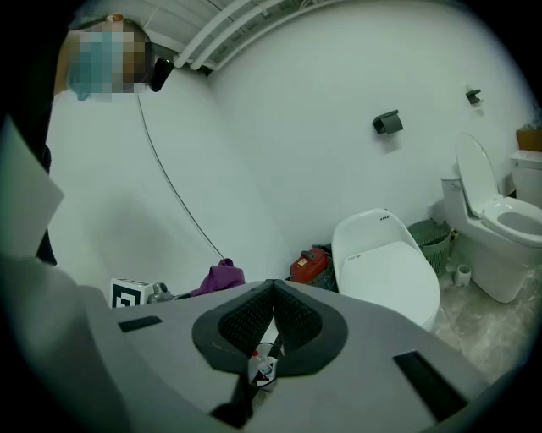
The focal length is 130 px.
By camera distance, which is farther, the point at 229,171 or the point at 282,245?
the point at 282,245

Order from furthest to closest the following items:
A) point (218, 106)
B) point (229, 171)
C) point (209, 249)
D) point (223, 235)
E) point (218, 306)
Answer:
1. point (218, 106)
2. point (229, 171)
3. point (223, 235)
4. point (209, 249)
5. point (218, 306)

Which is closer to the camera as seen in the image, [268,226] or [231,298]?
[231,298]

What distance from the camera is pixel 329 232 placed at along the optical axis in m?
1.000

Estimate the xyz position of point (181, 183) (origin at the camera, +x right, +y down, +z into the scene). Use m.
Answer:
(-0.480, -0.168, 0.585)

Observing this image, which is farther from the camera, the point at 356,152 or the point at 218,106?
the point at 218,106

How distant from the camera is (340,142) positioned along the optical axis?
0.785m

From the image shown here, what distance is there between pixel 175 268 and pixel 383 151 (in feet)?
4.504

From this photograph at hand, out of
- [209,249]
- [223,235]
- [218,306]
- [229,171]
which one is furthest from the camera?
[229,171]

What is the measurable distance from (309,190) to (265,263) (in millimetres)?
645

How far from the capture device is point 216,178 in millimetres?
787

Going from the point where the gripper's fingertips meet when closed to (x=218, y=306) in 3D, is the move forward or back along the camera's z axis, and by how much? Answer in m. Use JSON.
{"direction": "back", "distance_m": 0.045}

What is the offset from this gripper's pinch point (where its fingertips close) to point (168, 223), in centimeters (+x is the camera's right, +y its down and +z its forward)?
(-45.6, -1.4, 37.0)

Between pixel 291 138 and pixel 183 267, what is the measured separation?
3.565ft

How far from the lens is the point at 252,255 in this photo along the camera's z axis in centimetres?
81.6

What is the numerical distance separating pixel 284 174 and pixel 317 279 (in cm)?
81.1

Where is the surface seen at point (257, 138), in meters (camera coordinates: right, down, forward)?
(-0.128, -0.670, 1.020)

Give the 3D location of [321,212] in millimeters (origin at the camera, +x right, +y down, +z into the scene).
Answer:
(389, -17, 985)

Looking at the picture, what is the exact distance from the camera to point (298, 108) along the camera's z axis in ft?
2.692

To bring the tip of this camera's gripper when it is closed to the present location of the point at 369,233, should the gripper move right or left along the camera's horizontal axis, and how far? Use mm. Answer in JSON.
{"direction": "right", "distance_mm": 521}

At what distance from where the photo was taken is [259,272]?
804mm

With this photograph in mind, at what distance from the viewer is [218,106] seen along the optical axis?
3.490 ft

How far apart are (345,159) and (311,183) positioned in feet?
1.032

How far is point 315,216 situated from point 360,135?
2.279 ft

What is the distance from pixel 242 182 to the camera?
0.995 m

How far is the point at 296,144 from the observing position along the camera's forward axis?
35.94 inches

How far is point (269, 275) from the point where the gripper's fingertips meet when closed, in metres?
0.856
